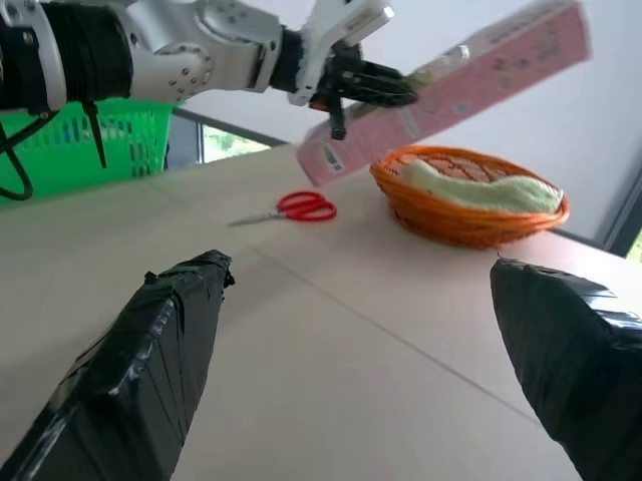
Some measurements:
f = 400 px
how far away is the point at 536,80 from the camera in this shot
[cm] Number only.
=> 34.5
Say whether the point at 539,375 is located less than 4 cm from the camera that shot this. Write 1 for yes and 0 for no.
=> 0
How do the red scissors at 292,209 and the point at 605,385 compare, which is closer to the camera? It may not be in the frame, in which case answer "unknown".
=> point at 605,385
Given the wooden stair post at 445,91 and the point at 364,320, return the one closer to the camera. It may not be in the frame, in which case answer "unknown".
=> unknown
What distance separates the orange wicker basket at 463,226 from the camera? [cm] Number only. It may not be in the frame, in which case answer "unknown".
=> 49.0
